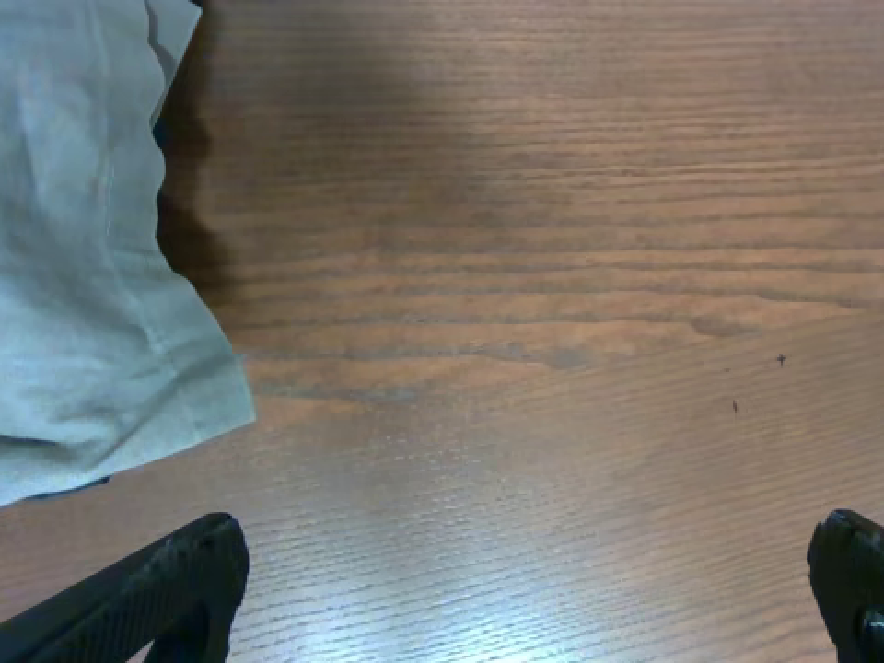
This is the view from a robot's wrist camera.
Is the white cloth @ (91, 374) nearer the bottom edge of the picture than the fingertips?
No.
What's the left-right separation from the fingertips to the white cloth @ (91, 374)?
Left: 12.6 centimeters.
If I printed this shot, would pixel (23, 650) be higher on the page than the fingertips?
No.
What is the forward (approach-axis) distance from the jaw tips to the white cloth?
Roughly 7.7 centimeters.
